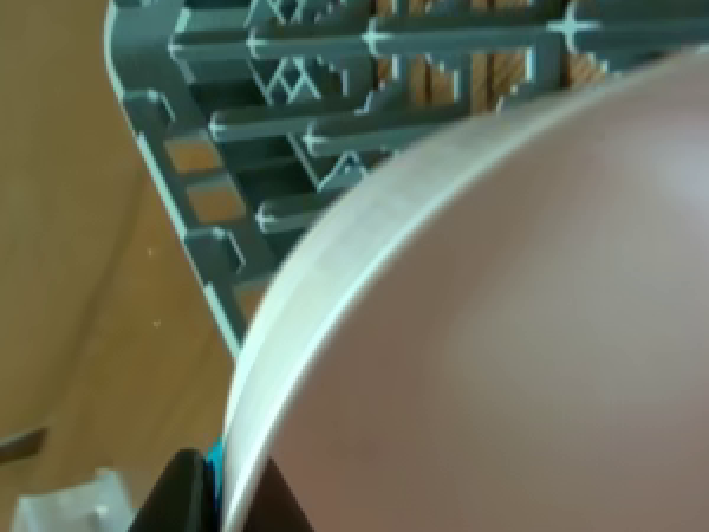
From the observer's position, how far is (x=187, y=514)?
75mm

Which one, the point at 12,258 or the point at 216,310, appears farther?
the point at 12,258

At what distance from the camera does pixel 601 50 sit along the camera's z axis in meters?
0.21

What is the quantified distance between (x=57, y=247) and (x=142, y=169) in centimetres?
12.3

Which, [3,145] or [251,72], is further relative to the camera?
[3,145]

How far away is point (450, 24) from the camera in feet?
0.88

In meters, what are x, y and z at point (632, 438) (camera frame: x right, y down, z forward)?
(0.050, 0.031, 0.153)

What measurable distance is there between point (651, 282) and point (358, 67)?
272mm

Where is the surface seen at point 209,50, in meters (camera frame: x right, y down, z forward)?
(-0.081, -0.120, 0.416)

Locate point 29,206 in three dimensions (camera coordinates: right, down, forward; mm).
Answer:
(-275, -49, 613)

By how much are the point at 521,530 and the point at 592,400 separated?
0.092 feet

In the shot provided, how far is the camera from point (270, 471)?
85 millimetres

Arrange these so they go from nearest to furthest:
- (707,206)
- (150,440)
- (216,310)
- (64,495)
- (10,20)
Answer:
(707,206) < (216,310) < (10,20) < (150,440) < (64,495)

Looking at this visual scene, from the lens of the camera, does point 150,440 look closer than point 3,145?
No

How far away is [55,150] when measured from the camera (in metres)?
0.57

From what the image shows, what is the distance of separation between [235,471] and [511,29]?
0.24 m

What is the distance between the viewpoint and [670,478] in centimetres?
15.6

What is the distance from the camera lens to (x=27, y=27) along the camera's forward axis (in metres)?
0.45

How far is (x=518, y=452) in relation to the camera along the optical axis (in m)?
0.15

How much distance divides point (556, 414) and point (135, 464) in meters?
0.71

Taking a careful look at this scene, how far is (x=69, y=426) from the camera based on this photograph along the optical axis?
0.96 metres

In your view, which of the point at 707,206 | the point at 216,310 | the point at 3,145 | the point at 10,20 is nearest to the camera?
the point at 707,206

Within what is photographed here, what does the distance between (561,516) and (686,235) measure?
0.187 ft
